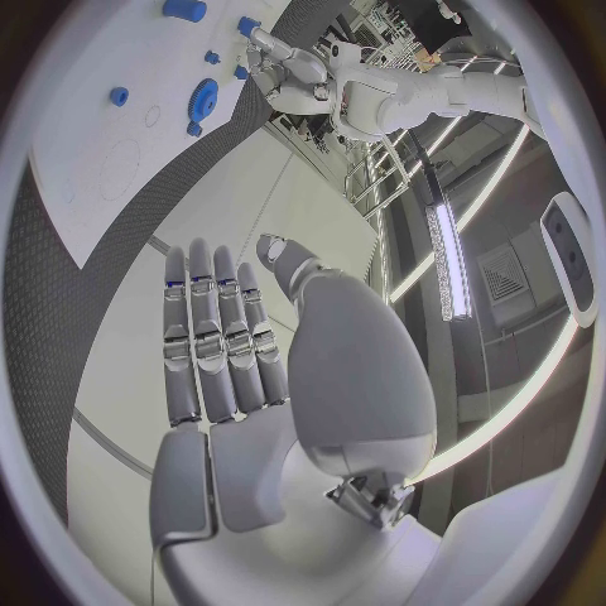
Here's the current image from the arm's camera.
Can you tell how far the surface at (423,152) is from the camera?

Approximately 493 mm.

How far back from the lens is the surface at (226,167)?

Roughly 1005 mm from the viewpoint.

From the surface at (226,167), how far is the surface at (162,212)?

approx 966 mm

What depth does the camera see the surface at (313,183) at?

Estimated at 1238 mm.

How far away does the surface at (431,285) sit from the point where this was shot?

Looks like 1895 mm.

